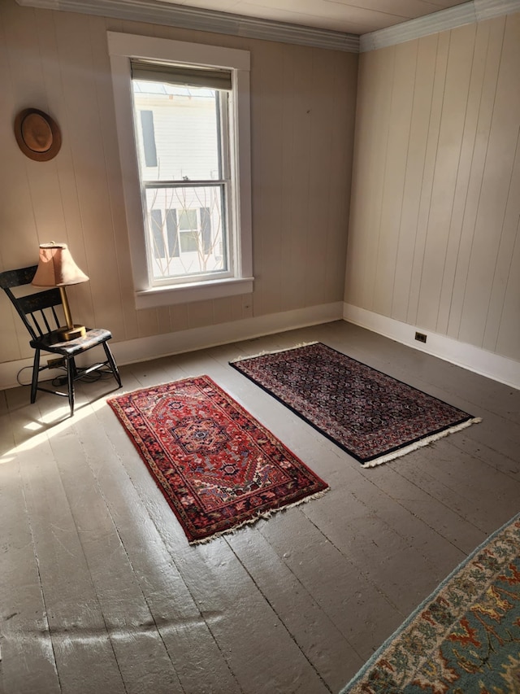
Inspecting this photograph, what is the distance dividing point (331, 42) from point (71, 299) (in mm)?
3042

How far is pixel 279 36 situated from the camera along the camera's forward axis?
3.66m

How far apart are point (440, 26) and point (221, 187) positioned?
201 centimetres

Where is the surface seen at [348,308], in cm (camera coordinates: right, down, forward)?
(93, -40, 483)

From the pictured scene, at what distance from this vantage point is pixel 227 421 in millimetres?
2916

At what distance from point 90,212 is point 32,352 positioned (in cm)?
112

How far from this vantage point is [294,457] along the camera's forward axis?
8.37 ft

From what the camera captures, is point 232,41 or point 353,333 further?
point 353,333

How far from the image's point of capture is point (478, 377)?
3.52m

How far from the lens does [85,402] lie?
10.5 feet

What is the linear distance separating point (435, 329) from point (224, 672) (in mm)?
3165

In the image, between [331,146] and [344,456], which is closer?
[344,456]

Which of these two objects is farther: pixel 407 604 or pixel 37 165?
pixel 37 165

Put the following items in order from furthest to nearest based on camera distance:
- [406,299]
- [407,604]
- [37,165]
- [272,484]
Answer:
[406,299] → [37,165] → [272,484] → [407,604]

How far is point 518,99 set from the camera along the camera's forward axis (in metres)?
3.04

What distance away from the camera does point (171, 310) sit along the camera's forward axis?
3.88 m

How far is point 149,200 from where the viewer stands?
11.8 feet

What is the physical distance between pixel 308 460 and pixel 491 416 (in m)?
1.31

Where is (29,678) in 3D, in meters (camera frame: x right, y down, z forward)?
(-0.73, 1.05, 1.45)

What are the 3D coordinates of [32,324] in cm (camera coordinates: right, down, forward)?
(-168, -17, 339)

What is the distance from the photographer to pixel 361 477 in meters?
2.40

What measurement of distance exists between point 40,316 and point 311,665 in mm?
2938

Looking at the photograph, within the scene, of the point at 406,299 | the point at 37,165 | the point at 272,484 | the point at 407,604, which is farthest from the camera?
the point at 406,299
